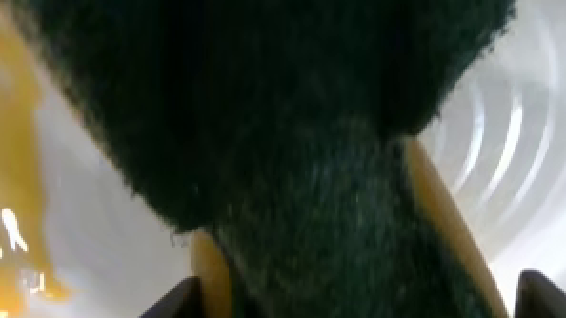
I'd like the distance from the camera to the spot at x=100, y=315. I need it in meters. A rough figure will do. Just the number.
0.12
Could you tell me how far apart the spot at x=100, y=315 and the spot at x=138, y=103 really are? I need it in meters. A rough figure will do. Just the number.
0.06
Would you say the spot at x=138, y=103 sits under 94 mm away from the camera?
Yep
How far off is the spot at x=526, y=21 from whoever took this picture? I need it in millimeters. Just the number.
96
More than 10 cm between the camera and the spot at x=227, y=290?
Nope
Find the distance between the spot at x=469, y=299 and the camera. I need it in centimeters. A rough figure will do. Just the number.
8
